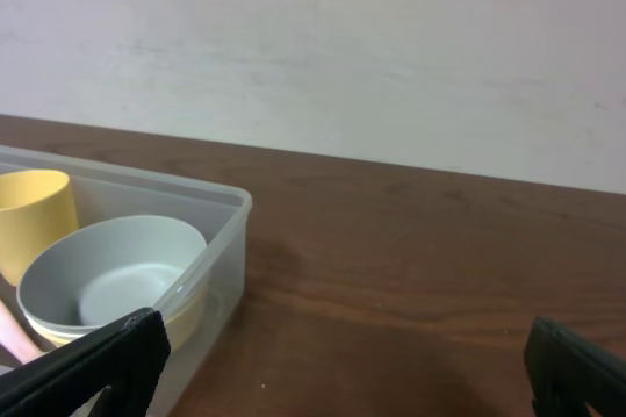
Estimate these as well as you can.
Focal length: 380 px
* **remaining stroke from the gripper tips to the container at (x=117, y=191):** 0.225 meters
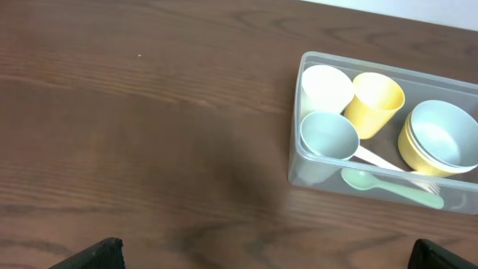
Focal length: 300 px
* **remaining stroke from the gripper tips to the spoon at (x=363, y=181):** 0.256 meters
